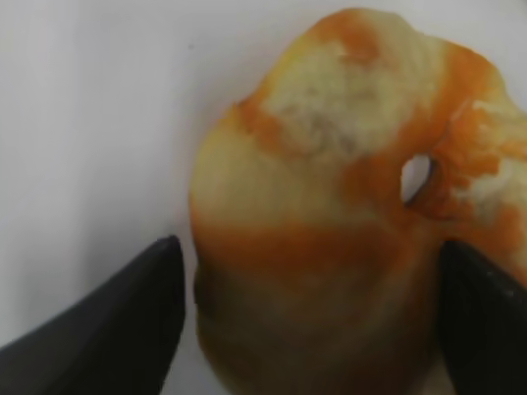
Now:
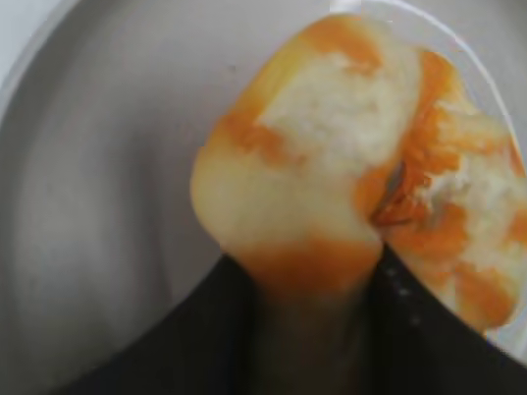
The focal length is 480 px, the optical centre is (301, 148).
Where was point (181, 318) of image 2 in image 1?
on the gripper
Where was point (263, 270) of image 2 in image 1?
moved
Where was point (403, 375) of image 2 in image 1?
on the gripper
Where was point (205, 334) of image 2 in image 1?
on the gripper
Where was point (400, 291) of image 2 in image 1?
on the gripper
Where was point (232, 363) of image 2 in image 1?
on the gripper
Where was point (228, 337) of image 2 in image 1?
on the gripper
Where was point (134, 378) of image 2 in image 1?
on the gripper
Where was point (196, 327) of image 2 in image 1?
on the gripper
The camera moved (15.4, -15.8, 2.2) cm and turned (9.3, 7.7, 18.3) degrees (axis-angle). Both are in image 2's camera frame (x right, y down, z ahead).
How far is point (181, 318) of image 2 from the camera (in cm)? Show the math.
In image 1: it moves with the camera, so can't triangulate
Depth by eye: about 8.2 cm
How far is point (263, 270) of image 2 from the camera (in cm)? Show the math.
In image 1: it moved, so can't triangulate
Depth by eye: about 9.6 cm
